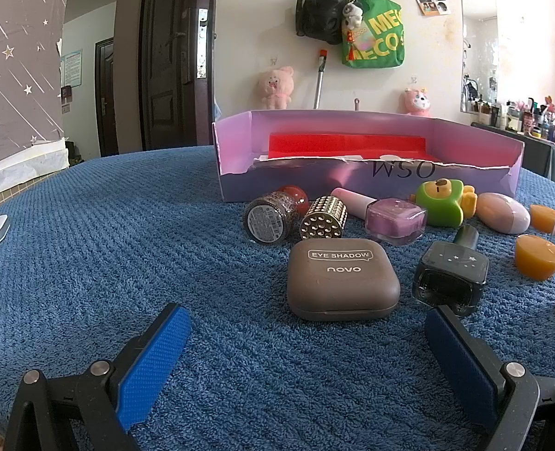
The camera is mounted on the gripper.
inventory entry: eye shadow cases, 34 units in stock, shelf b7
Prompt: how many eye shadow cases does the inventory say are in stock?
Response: 34 units

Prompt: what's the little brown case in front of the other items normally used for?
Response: it's for holding eye shadow, which is makeup you put on your eyelids.

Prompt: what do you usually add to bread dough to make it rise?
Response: yeast

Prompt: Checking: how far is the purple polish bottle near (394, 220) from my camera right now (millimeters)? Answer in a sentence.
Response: Its depth is about 166 millimetres.

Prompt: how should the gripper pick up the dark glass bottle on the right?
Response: grip it gently around the body and keep it upright so it doesn't slip, break or leak.

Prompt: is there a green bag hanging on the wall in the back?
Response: yes, a green bag with yellow lettering is hanging up there.

